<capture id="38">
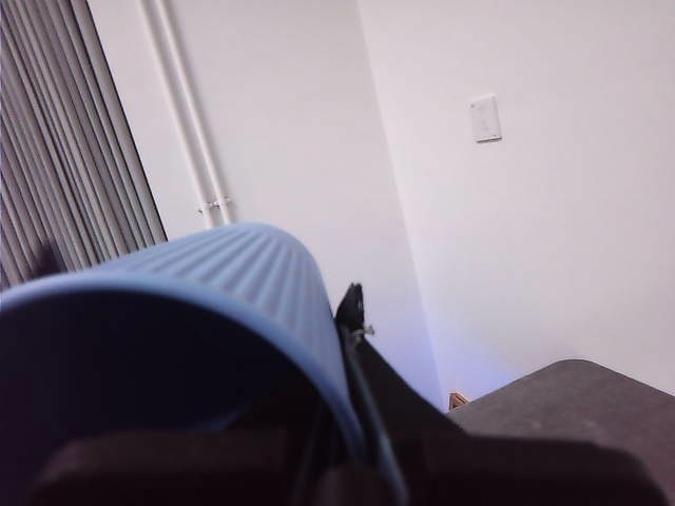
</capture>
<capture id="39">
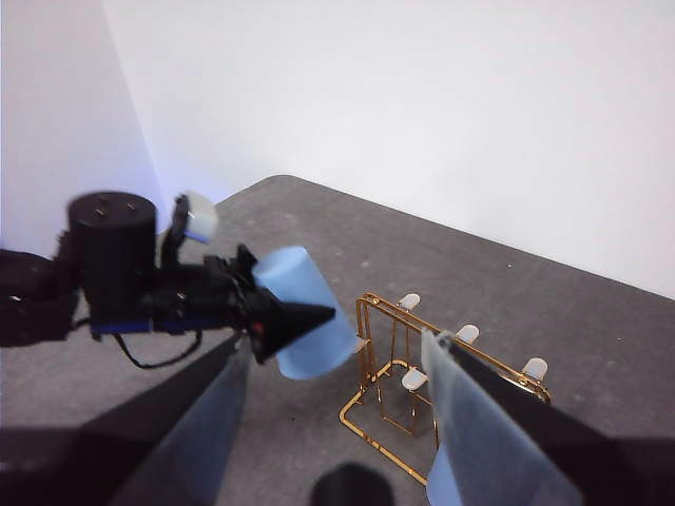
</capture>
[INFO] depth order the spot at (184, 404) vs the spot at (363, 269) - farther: the spot at (363, 269)
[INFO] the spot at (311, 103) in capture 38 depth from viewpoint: 51.5 inches
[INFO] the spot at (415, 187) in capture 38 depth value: 50.8 inches
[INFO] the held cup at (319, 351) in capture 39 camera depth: 18.1 inches
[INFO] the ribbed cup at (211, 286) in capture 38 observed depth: 3.5 inches
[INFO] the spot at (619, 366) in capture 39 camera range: 25.9 inches
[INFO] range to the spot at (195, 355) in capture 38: 6.8 inches
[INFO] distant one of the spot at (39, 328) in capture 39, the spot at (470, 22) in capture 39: the spot at (470, 22) in capture 39
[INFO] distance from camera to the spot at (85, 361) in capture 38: 5.5 inches
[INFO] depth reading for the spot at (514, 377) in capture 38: 45.6 inches
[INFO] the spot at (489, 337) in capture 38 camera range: 47.2 inches
